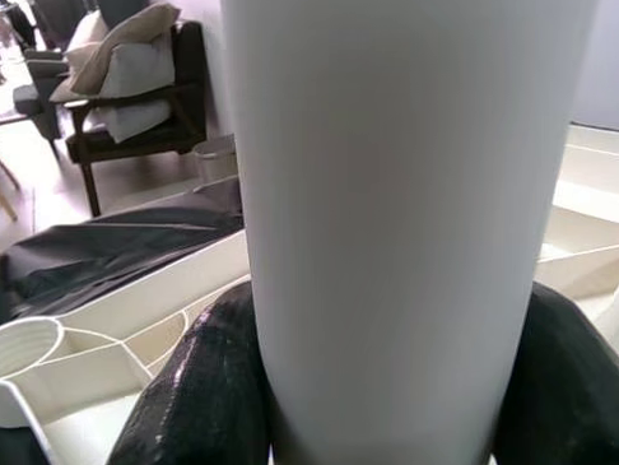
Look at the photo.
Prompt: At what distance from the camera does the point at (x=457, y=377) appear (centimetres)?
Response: around 6.0 centimetres

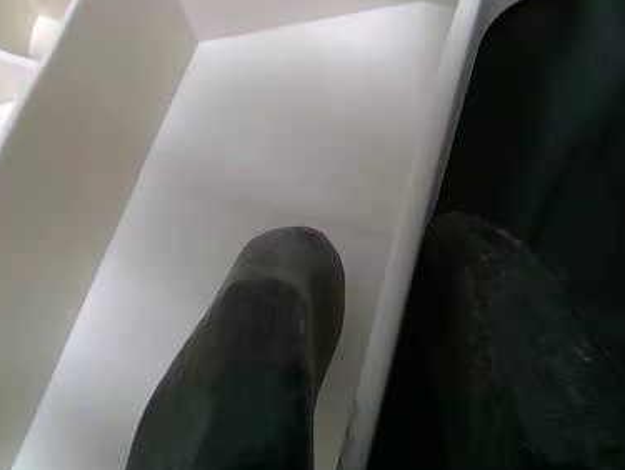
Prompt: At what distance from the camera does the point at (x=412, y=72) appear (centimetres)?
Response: around 13.0 centimetres

